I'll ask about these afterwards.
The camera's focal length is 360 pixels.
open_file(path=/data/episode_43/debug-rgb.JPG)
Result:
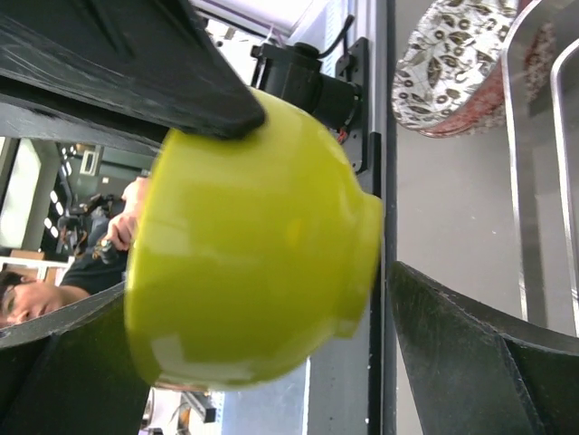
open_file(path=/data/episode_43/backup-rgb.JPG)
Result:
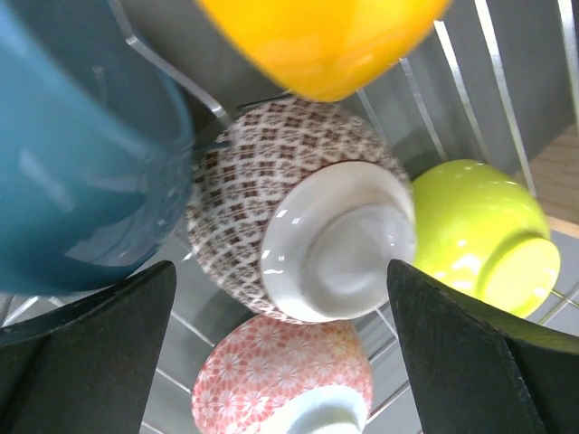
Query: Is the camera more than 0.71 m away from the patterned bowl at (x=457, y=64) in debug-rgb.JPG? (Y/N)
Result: N
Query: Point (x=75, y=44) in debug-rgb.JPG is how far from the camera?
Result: 0.083 m
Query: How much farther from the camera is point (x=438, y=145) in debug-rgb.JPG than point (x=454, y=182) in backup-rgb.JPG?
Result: 0.143 m
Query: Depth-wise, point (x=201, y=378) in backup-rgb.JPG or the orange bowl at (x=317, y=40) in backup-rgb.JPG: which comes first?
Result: the orange bowl at (x=317, y=40) in backup-rgb.JPG
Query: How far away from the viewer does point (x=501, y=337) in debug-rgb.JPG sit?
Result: 0.073 m
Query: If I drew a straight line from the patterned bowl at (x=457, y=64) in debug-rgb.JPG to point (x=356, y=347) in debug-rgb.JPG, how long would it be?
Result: 0.302 m
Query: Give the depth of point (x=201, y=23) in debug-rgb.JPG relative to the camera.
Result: 0.099 m
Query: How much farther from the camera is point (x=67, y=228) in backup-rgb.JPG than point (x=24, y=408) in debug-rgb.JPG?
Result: 0.023 m
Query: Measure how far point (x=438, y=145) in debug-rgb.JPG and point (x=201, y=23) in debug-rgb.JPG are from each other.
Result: 0.300 m
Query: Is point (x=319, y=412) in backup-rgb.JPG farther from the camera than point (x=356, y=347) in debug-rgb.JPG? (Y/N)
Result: N
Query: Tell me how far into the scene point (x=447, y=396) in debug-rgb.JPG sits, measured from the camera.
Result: 0.093 m
